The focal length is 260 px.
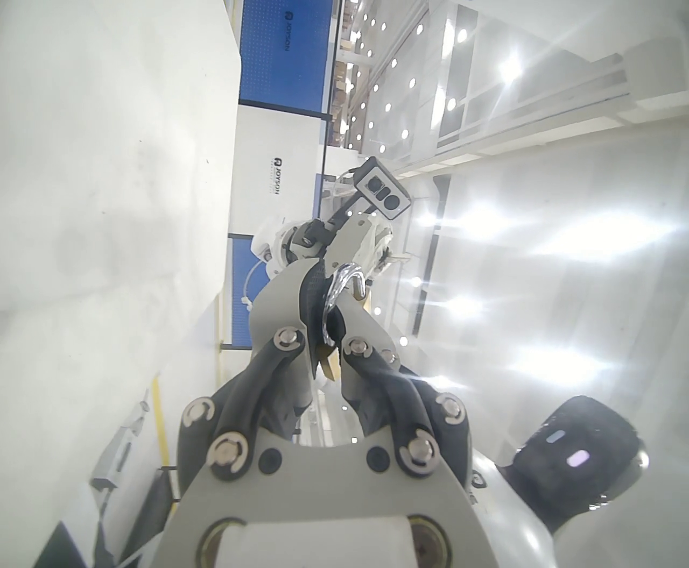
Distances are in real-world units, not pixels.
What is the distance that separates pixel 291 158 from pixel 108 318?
3149 millimetres

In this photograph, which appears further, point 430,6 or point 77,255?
point 430,6

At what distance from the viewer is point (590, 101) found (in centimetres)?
291.9

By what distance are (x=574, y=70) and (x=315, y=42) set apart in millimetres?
3281

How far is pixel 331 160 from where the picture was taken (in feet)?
17.54

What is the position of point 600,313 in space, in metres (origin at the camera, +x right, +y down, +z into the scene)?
(4.312, 0.470, 3.897)

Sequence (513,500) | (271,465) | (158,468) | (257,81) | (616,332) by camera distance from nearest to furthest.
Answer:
(271,465) → (513,500) → (158,468) → (257,81) → (616,332)

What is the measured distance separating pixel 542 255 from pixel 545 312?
93.1cm

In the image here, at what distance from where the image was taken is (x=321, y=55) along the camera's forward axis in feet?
8.76

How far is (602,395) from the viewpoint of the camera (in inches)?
153.51

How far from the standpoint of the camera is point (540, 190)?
13.189ft

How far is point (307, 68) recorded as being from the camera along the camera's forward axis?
2691 millimetres

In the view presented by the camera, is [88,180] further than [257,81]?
No

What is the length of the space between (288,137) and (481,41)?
3728 millimetres

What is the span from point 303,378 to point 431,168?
614.2 cm

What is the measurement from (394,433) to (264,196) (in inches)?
129.85

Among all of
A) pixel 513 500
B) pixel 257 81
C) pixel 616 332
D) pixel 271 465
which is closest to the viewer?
pixel 271 465

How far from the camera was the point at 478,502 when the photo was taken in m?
0.35

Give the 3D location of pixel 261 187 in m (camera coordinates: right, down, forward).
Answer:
(-0.859, -1.141, 3.028)

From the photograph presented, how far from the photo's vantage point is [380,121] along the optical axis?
6.28 meters

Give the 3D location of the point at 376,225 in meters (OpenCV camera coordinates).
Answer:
(0.033, -0.046, 0.198)

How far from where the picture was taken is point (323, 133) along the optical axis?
2.96 m

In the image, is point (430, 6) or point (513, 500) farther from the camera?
point (430, 6)
